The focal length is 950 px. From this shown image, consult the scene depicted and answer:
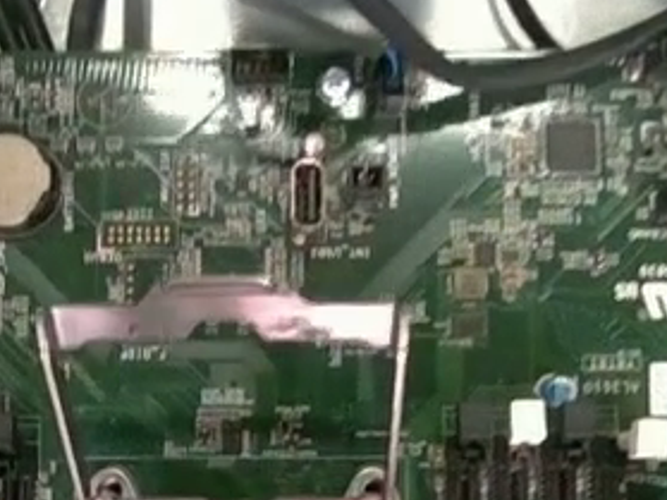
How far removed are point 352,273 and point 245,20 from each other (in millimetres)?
68

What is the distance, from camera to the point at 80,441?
0.198m

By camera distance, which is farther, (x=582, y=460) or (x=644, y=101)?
(x=644, y=101)

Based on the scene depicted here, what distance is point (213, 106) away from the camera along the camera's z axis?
212mm

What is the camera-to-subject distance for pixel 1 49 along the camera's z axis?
223mm

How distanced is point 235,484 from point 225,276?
4.5 cm

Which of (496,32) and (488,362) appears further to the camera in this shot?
(496,32)

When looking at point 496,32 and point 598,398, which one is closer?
point 598,398

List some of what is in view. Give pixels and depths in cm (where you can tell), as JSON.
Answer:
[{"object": "coin battery", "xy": [13, 183], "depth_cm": 20.2}, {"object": "cpu cover", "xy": [221, 326]}]

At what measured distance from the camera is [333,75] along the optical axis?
21.2 centimetres

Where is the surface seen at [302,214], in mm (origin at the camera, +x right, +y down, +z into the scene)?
(-7, -7, 200)

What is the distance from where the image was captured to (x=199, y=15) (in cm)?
22.9

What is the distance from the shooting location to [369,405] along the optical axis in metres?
0.202

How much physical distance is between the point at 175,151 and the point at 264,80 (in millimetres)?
25

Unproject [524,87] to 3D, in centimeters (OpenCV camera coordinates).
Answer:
(4.2, -3.5, 21.6)

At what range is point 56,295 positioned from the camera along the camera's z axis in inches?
8.01

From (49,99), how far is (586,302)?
0.126m

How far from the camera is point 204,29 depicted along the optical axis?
22.9 centimetres
